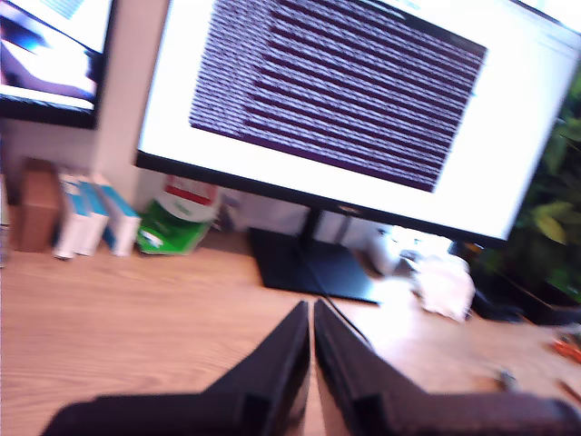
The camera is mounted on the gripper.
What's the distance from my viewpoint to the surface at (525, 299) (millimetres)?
727mm.
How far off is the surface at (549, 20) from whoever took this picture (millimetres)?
557mm.
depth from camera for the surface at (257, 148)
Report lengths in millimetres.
497mm.
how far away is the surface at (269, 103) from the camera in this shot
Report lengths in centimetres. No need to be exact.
48cm.
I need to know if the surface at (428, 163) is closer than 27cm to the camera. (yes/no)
No.
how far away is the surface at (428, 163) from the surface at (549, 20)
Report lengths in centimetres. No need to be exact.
25cm.
